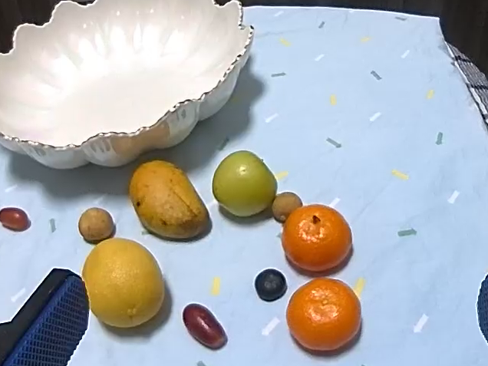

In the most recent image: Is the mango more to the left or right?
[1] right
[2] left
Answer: 2
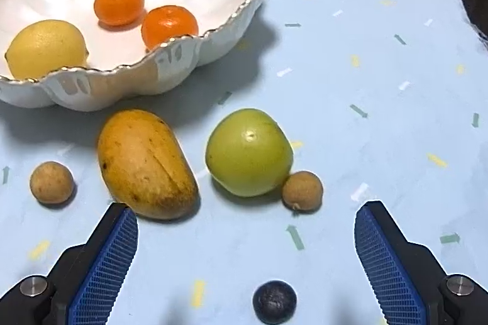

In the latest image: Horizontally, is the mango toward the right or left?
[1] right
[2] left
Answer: 2
